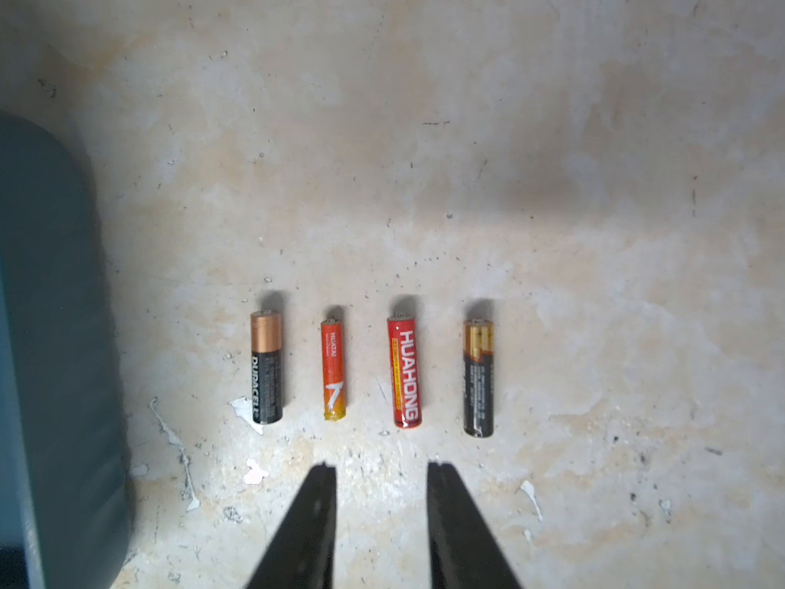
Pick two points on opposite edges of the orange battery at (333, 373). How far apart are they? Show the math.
True size ~ 4.4 cm
Endpoints: (332, 319), (335, 420)
Size in pixels = sqrt((335 - 332)**2 + (420 - 319)**2) = 101 px
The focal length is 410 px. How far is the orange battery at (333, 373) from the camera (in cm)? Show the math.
Depth = focal length * true size / size in pixels = 410 * 4.4 / 101 = 17.9 cm
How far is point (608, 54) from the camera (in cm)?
18.8
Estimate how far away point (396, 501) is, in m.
0.202
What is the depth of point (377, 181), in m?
0.194
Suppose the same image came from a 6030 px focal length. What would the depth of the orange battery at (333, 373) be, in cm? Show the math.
Depth = focal length * true size / size in pixels = 6030 * 4.4 / 101 = 262.7 cm
